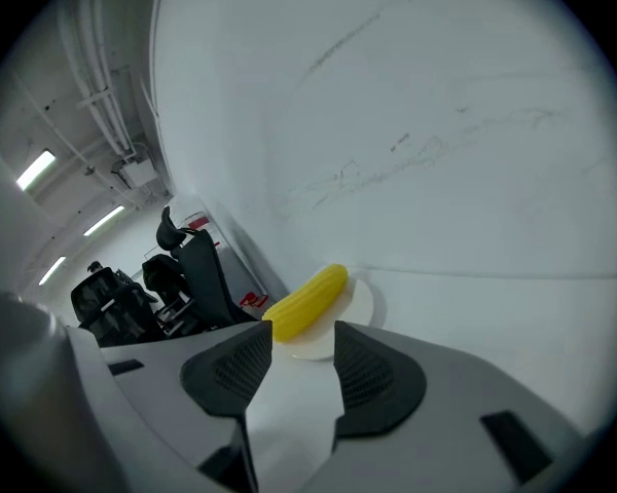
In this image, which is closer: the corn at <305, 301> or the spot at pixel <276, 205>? the corn at <305, 301>
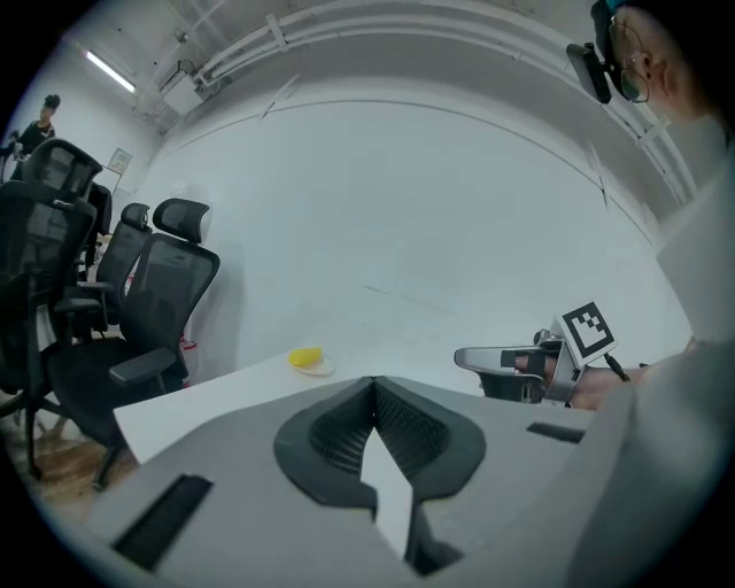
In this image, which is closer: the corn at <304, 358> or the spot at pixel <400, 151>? the corn at <304, 358>
